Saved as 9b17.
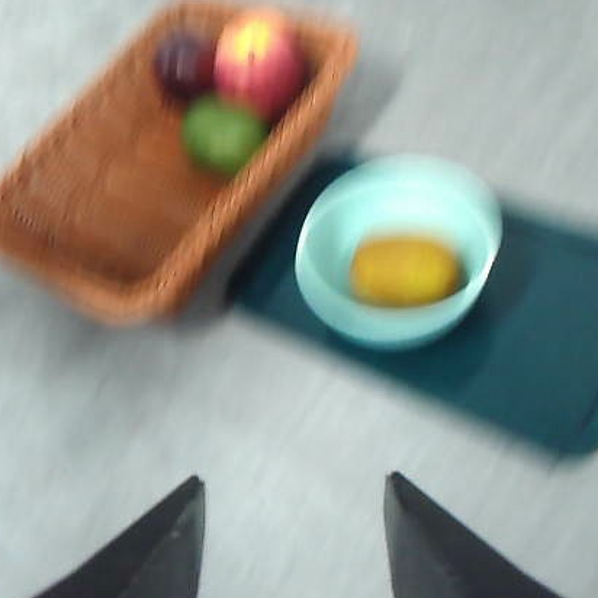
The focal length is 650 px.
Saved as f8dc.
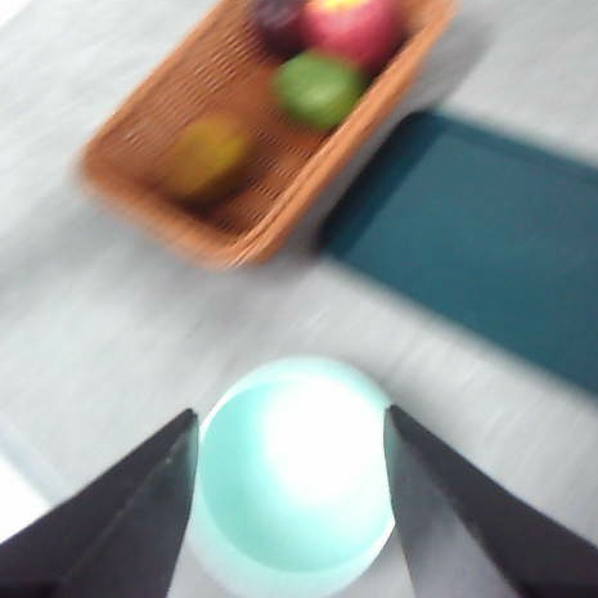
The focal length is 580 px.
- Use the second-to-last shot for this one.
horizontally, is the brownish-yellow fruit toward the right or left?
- Right.
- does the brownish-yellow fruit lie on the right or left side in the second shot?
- Left.
